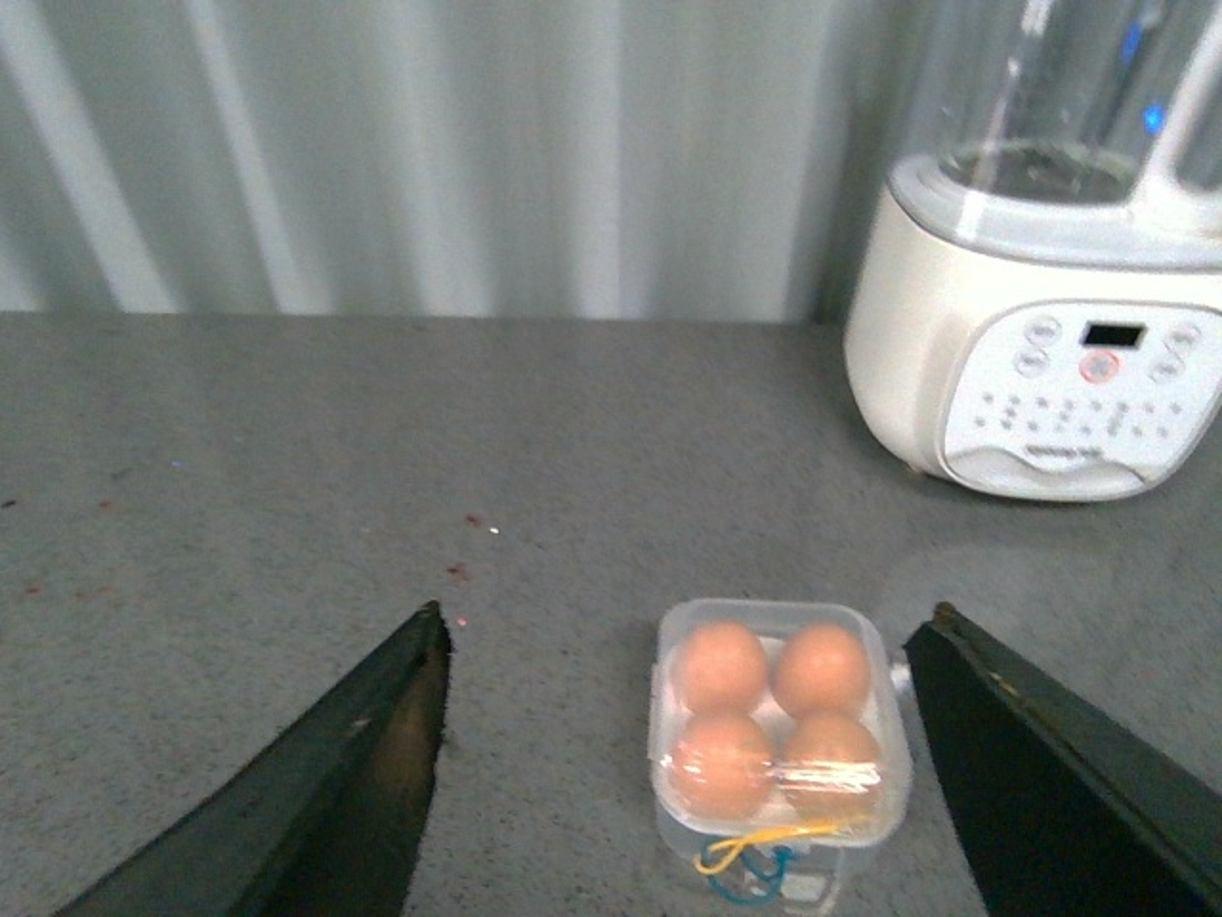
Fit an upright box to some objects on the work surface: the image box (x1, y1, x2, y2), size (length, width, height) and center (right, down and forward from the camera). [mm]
clear plastic egg container: [649, 600, 911, 856]; [100, 95, 62]; [67, 121, 330] mm

